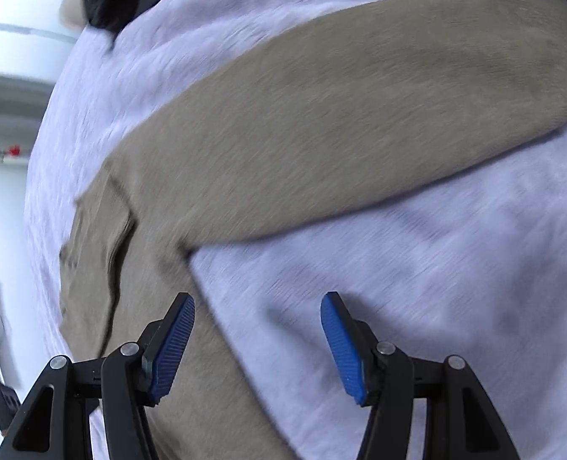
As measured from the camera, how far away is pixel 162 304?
0.593 feet

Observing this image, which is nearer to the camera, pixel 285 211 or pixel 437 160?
pixel 437 160

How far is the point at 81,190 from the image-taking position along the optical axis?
293mm

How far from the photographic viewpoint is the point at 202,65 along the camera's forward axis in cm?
16.5

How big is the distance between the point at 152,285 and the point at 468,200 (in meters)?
0.214

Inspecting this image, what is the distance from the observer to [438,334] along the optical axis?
0.092 metres

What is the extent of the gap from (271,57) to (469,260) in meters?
0.154

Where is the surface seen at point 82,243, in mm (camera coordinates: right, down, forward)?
(-277, 18, 282)

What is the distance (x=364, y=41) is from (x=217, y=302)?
17.8 cm

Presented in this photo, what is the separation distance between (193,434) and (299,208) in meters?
0.205

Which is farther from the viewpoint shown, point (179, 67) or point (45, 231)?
point (45, 231)

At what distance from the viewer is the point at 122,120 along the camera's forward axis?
9.20 inches

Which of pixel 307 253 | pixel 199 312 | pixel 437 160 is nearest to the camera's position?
pixel 437 160

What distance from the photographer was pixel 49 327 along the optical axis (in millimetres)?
415

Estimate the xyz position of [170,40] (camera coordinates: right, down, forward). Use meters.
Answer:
(-0.107, -0.192, 0.191)

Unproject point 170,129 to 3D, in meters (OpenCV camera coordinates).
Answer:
(-0.087, -0.080, 0.180)

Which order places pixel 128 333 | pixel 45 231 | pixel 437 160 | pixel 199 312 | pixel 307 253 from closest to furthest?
pixel 437 160 → pixel 307 253 → pixel 199 312 → pixel 128 333 → pixel 45 231

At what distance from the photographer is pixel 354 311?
0.115 m

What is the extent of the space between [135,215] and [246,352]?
0.155 metres

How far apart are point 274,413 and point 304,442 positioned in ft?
0.091

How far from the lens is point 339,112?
11.8 centimetres

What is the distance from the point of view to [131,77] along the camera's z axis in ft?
0.718
